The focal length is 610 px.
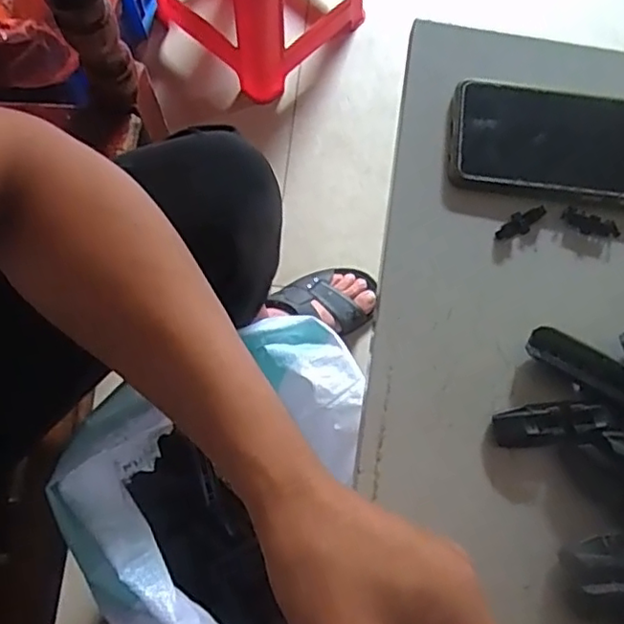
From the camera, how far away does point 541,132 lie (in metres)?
0.386

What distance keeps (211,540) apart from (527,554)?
420 millimetres

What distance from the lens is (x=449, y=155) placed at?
15.28 inches

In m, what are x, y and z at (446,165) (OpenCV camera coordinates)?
(0.086, -0.095, 0.388)

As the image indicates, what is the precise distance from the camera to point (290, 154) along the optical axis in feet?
3.278

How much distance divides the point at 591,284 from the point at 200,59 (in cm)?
81.4

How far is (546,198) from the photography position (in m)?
0.382

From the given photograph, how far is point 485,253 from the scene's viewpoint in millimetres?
379

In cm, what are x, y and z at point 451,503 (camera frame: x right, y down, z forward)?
(7.7, 10.5, 34.4)

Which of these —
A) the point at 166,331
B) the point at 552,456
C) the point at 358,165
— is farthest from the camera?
the point at 358,165

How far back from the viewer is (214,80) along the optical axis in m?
0.997

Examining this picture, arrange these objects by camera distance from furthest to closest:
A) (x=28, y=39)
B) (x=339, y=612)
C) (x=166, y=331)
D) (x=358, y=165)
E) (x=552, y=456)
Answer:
(x=358, y=165), (x=28, y=39), (x=552, y=456), (x=166, y=331), (x=339, y=612)

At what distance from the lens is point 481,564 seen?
33.7 centimetres

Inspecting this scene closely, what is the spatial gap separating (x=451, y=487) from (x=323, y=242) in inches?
26.39

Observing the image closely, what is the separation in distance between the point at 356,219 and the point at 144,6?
51.3cm

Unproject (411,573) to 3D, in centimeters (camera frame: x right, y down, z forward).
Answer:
(4.1, 10.8, 26.0)

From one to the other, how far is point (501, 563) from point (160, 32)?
3.242 feet

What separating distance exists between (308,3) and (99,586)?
95.5 centimetres

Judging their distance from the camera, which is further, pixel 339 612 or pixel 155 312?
pixel 155 312

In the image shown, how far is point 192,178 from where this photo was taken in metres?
0.432

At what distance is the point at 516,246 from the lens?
0.381m
